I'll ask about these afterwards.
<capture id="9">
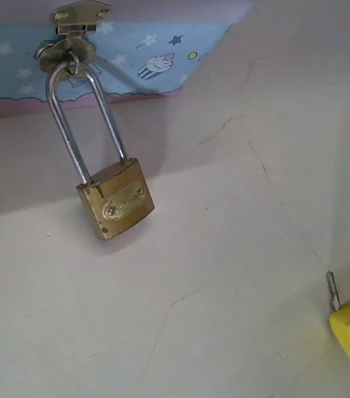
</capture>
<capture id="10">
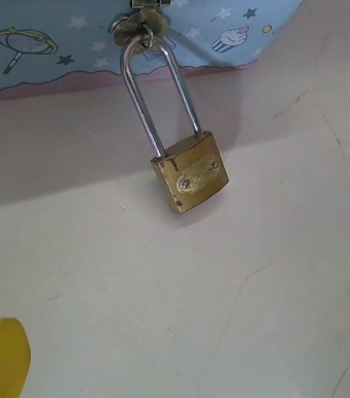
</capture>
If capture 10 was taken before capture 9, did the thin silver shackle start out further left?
no
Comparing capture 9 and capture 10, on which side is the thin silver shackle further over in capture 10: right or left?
right
